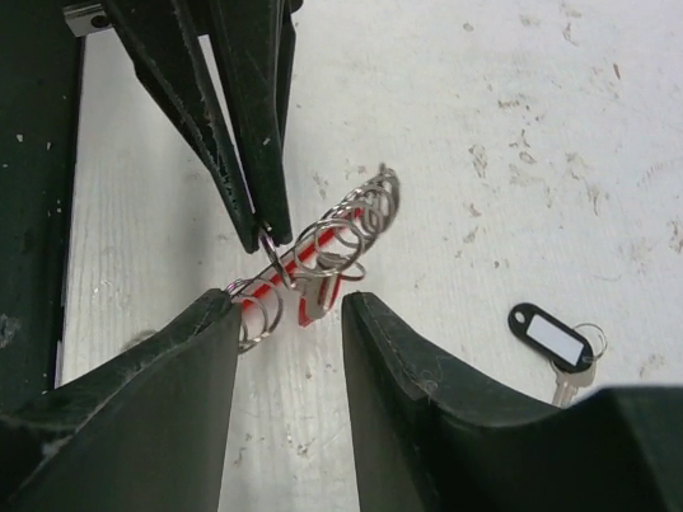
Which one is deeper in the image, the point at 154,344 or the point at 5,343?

The point at 5,343

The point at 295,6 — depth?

About 18.1cm

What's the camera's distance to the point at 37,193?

About 26.0cm

